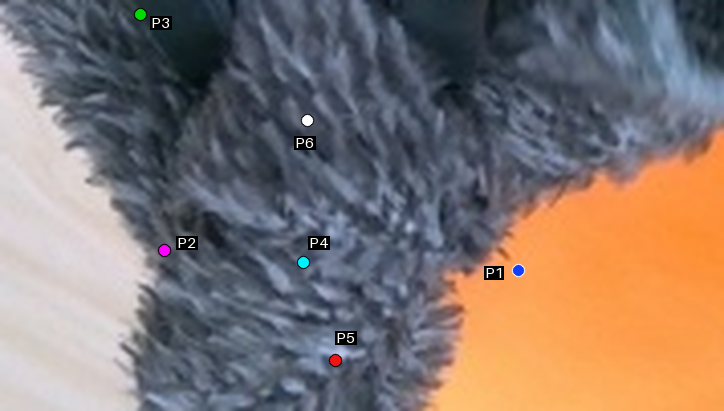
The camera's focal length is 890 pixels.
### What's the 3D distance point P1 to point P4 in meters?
~0.037 m

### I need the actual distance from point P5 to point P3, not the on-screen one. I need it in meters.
About 0.038 m.

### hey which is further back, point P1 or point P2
Point P1 is farther.

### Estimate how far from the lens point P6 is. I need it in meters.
It's roughly 0.080 m from the lens.

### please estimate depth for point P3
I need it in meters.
About 0.077 m from the camera.

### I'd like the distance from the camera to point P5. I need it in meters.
It's about 0.090 m away.

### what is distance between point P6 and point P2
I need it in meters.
Roughly 0.021 m.

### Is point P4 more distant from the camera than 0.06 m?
yes

